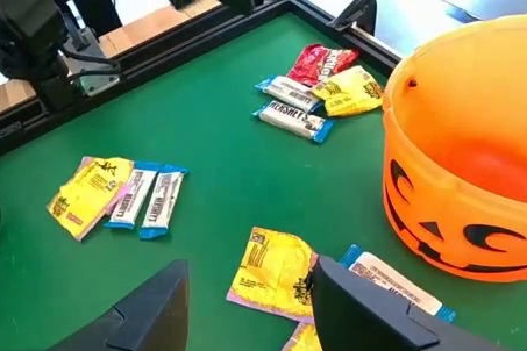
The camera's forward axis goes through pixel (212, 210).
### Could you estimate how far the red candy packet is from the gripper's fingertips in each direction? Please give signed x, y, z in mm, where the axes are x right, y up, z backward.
[119, 206, -367]

